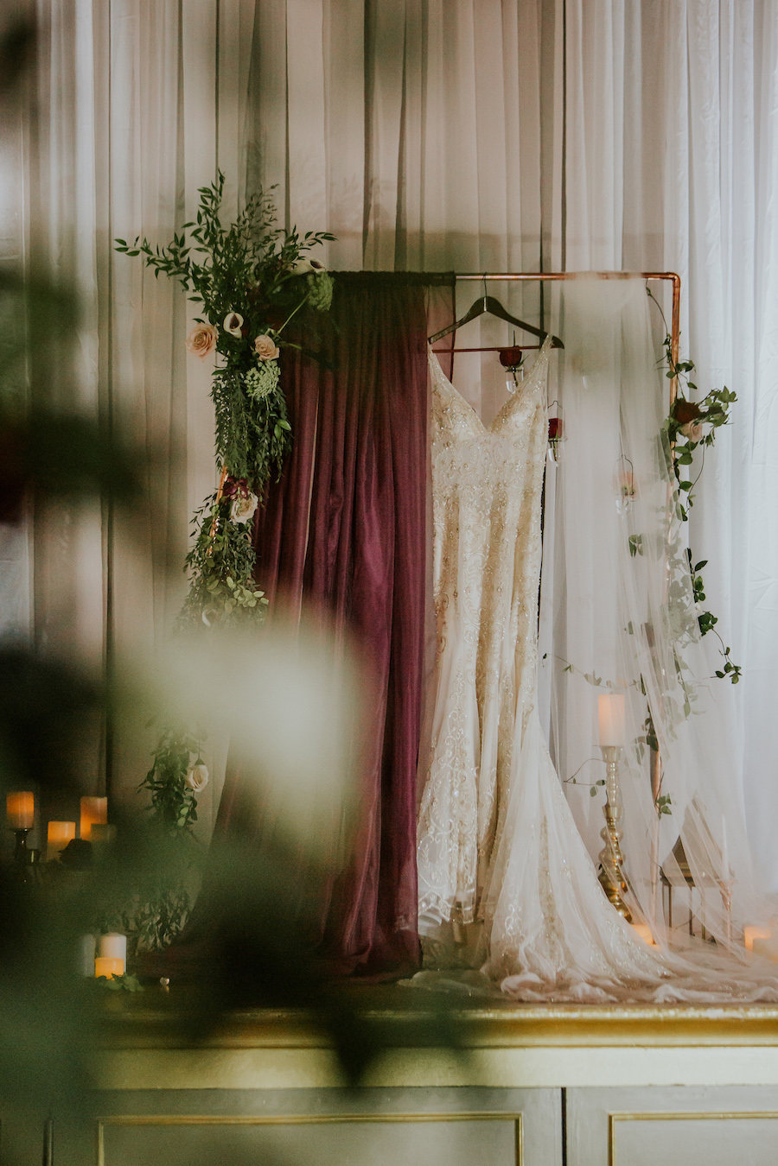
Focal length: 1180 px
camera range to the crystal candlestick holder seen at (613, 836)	3.33 meters
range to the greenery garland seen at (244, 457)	3.11 meters
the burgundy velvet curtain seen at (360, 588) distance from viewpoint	3.33 meters
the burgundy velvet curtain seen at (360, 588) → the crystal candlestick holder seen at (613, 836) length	1.00 meters
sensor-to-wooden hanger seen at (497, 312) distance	3.45 meters
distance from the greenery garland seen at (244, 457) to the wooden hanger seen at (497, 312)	0.90 meters
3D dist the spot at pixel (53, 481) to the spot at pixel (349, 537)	2.06 meters
